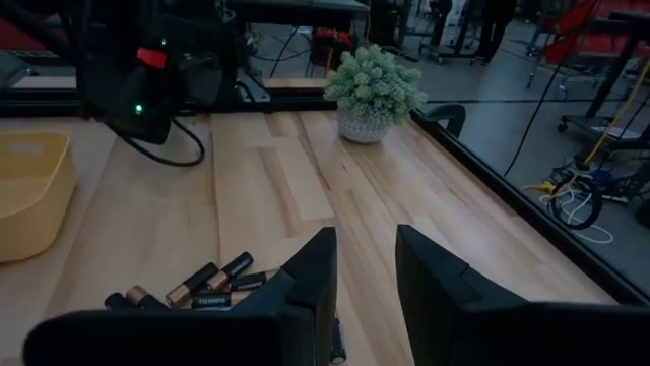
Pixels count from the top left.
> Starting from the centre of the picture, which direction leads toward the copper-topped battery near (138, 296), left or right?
left
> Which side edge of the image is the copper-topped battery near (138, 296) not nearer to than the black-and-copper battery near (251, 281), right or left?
right
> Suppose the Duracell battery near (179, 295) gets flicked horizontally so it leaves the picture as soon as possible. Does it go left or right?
left
